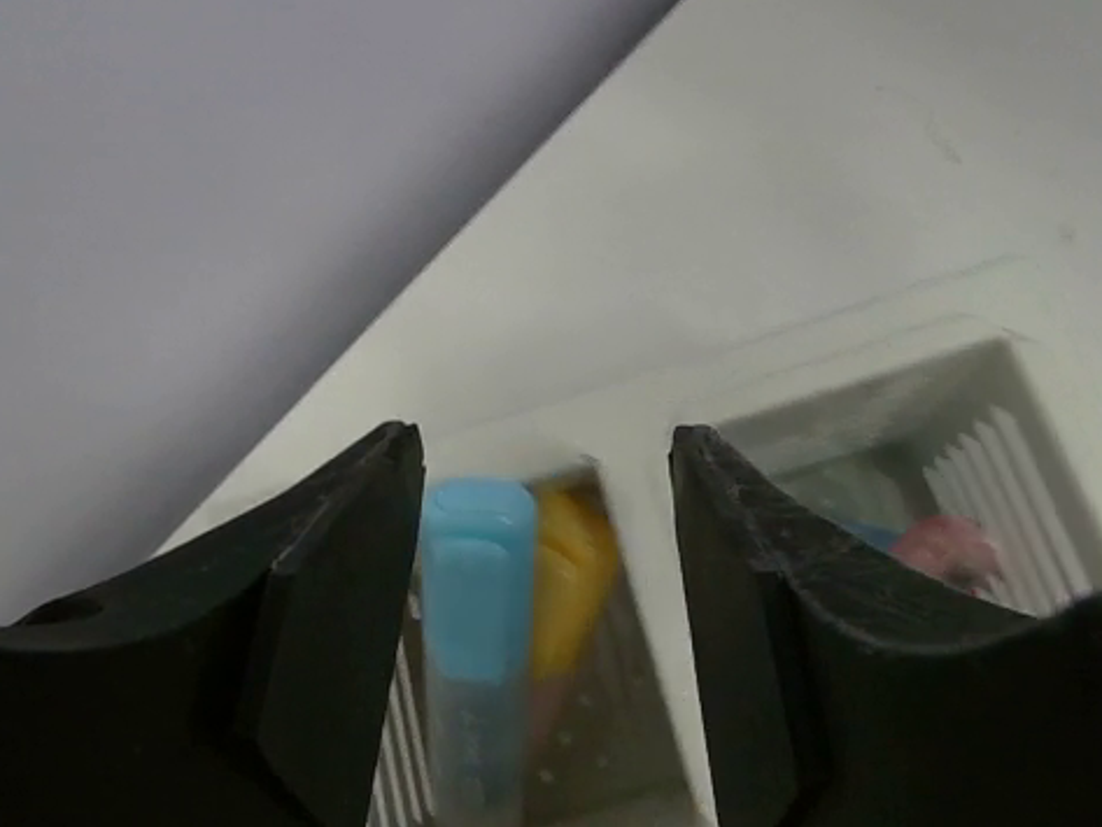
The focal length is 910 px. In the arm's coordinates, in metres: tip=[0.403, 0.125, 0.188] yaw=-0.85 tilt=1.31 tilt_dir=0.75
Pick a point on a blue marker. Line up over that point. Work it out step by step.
Blue marker: pixel (478, 632)
Where the gripper would land: (574, 513)
Offset right in the image ≈ -0.020 m
Offset up in the image ≈ -0.024 m
Image right, in the arm's axes = (cos(yaw), sin(yaw)) = (cos(-0.85), sin(-0.85)) = (0.660, -0.751)
Image up, in the arm's axes = (-sin(yaw), cos(yaw)) = (0.751, 0.660)
Move = offset right * image right + offset up * image up = -0.020 * (0.660, -0.751) + (-0.024) * (0.751, 0.660) = (-0.031, -0.001) m
Goal = tip + move = (0.403, 0.125) + (-0.031, -0.001) = (0.372, 0.124) m
Distance to move = sqrt((-0.031)^2 + (-0.001)^2) = 0.031 m
Lined up already (within 0.02 m)? 0.031 >= 0.02, so no
